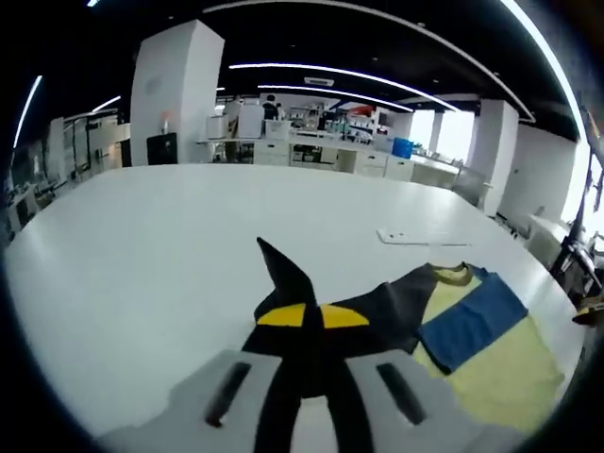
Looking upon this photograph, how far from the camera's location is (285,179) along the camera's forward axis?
0.756 m

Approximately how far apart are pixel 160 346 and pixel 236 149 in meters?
2.621

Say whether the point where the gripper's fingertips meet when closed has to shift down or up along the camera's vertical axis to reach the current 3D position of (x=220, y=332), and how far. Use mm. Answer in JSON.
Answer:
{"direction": "down", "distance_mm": 83}

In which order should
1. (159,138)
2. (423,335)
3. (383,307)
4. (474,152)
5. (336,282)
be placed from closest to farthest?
(423,335) → (383,307) → (336,282) → (159,138) → (474,152)

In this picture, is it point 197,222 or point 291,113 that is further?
point 291,113

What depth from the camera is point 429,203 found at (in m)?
0.717

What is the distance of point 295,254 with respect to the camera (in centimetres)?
36.0

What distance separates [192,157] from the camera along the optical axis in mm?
2156

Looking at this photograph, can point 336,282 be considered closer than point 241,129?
Yes

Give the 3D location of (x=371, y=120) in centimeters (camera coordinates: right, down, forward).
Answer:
(183.9, -313.1, 527.5)

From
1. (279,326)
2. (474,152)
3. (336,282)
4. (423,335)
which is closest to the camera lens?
(279,326)

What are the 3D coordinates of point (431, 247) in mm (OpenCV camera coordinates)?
(296, 58, 421)

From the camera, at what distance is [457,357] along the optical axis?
0.544 feet

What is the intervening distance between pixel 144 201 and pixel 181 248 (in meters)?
0.356

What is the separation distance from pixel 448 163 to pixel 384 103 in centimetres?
319.7

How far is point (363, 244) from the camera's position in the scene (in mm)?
410

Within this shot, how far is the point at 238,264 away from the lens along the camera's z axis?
0.316 m

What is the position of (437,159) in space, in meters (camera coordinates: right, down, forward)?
(2.952, -1.486, 3.801)

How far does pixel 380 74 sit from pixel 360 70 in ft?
1.604

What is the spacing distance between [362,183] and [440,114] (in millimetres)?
5979

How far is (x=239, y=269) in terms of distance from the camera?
0.306 m

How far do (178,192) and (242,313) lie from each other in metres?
0.544

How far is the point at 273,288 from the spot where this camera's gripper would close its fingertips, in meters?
0.172

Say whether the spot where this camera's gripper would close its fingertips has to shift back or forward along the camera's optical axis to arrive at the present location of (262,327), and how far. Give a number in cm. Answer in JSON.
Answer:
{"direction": "back", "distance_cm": 3.7}

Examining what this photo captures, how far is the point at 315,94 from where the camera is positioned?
547.2 cm

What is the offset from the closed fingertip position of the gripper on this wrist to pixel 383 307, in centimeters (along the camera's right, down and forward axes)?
(10.8, 6.9, 13.2)

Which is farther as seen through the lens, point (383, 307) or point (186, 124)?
point (186, 124)
